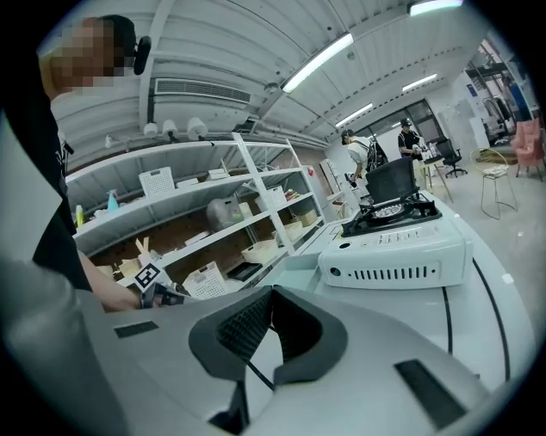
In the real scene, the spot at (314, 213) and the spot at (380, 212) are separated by 1.62m, point to point.
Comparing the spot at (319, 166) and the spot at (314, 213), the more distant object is the spot at (319, 166).
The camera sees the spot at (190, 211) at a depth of 1.33m.
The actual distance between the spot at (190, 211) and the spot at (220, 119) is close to 1.41m.
